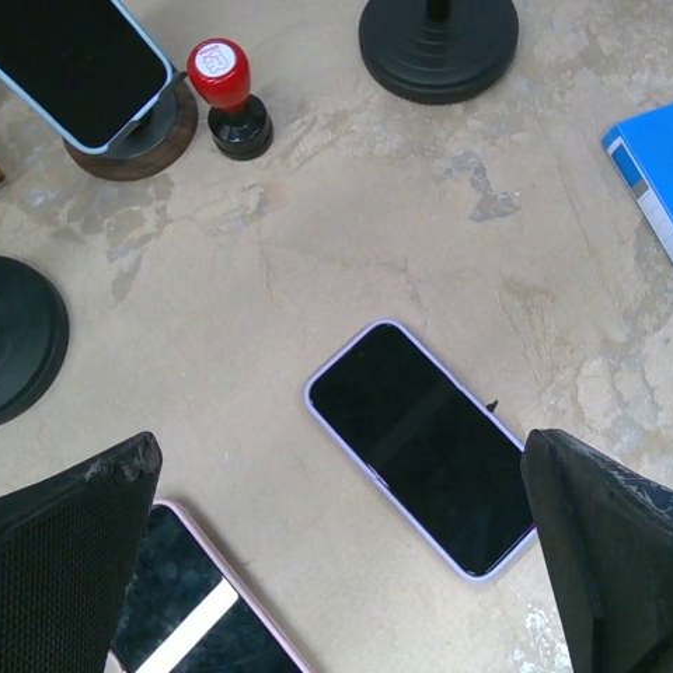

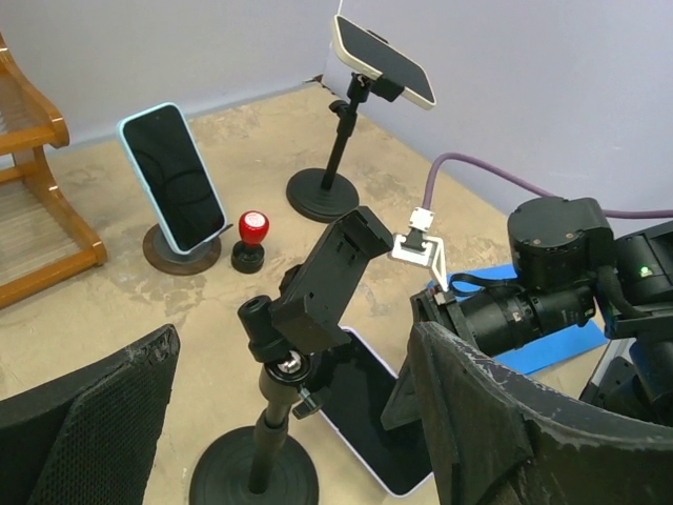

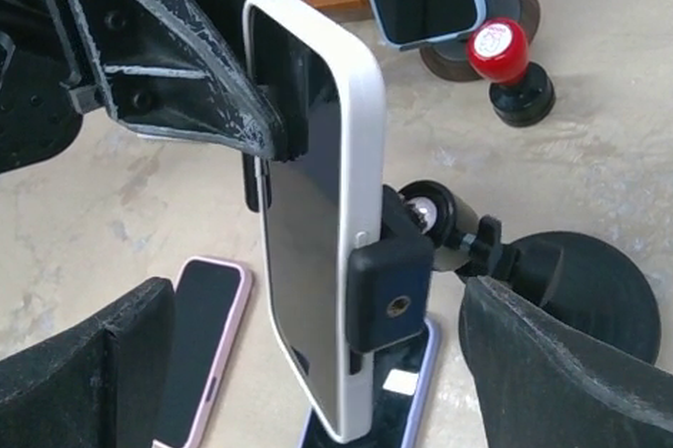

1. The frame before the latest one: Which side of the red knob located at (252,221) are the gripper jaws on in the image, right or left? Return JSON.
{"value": "right"}
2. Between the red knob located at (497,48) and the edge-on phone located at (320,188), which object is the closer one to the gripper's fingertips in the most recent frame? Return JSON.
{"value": "edge-on phone"}
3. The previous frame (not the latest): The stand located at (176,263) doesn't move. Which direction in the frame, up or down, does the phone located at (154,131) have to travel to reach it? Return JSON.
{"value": "down"}
